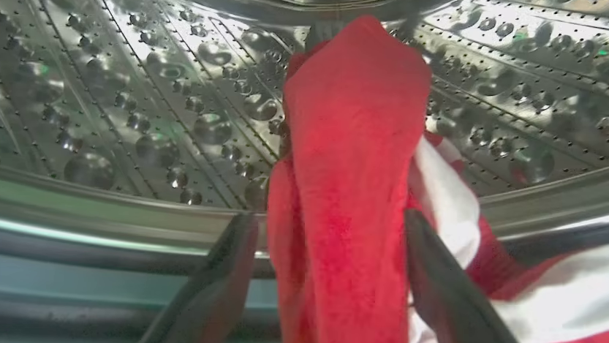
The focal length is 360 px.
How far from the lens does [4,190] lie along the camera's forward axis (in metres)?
0.148

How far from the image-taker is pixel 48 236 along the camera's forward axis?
0.145 metres

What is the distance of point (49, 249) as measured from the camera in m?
0.145

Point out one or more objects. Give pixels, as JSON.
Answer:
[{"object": "grey rubber ring", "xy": [6, 287]}, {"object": "studded steel drum", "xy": [79, 90]}]

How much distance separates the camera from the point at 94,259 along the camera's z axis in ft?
0.496

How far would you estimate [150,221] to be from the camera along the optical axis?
0.168 m

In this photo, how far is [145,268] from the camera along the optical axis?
15.7 cm

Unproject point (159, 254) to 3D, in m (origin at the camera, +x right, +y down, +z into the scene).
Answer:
(-0.062, 0.035, 0.158)

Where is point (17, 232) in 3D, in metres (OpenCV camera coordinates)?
(-0.109, 0.024, 0.141)

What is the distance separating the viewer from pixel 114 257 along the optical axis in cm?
15.3

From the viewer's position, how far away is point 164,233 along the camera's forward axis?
0.541 ft
